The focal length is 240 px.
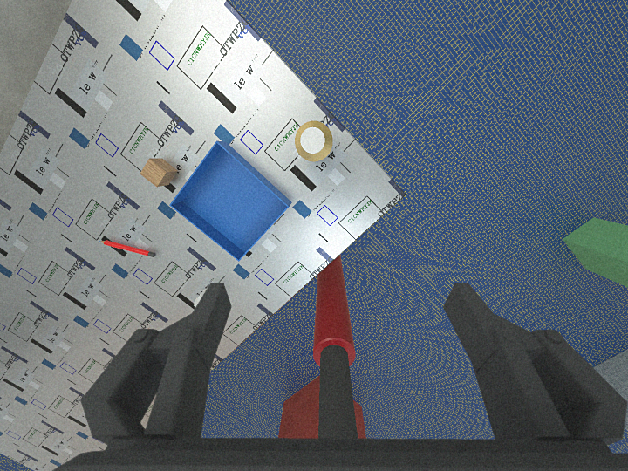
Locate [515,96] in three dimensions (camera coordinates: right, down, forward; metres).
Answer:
(0.821, -0.568, 0.983)

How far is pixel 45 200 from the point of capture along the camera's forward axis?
446 millimetres

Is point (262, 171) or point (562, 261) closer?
point (262, 171)

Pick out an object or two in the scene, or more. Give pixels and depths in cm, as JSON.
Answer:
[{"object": "block", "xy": [158, 172], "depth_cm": 38.9}, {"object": "tray", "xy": [229, 201], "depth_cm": 42.8}, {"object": "bottle", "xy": [313, 140], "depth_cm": 29.5}, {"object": "pen", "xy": [128, 249], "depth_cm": 46.1}]

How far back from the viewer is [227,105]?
0.382 m

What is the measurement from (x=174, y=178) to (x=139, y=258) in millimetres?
186

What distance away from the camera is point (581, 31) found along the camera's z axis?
2.976ft

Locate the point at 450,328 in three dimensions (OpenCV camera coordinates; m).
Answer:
(0.767, 0.522, 1.353)

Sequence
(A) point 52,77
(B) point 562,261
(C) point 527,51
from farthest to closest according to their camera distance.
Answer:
1. (B) point 562,261
2. (C) point 527,51
3. (A) point 52,77

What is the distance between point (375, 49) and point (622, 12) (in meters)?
0.895

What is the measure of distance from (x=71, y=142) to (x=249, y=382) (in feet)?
5.211

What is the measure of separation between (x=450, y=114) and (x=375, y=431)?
1957mm

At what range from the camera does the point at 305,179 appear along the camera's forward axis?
0.413 metres

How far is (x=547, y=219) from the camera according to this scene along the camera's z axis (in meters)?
1.136

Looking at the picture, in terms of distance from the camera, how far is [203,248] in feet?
1.520

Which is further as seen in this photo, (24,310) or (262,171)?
(24,310)

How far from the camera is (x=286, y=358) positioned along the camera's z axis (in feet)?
4.842

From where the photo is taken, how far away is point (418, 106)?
3.315 ft
